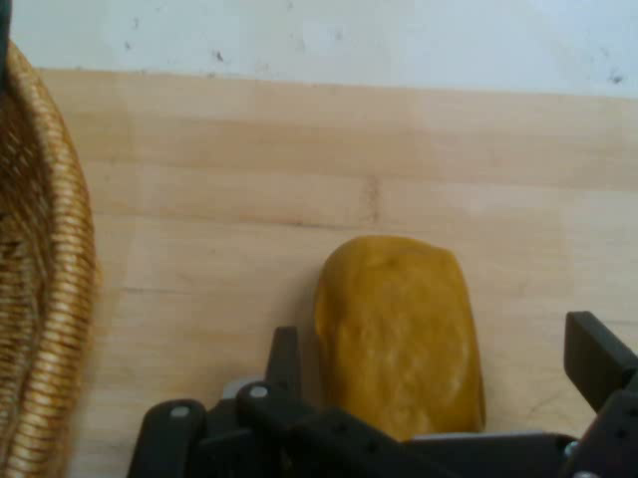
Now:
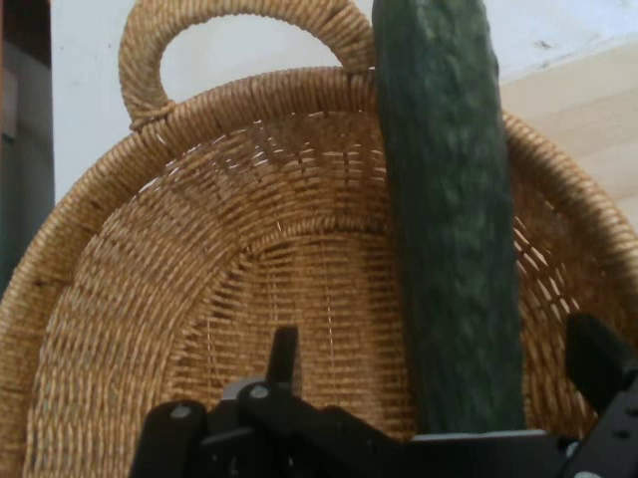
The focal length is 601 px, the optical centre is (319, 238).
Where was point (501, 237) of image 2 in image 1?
out of view
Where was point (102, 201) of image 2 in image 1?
out of view
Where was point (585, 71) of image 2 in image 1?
[231, 94]
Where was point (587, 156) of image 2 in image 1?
[194, 172]
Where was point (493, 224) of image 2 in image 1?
out of view
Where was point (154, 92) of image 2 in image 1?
out of view
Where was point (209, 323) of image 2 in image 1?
out of view
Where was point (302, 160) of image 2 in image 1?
out of view
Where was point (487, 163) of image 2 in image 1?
out of view
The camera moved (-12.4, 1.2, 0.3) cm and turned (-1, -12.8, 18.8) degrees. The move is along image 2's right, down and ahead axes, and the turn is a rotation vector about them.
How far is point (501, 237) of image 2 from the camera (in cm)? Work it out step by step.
Same point in image 1: out of view, so can't triangulate
Depth by eye ≈ 18.5 cm
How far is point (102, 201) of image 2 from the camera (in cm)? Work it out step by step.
Same point in image 1: out of view, so can't triangulate
Depth by eye ≈ 26.4 cm
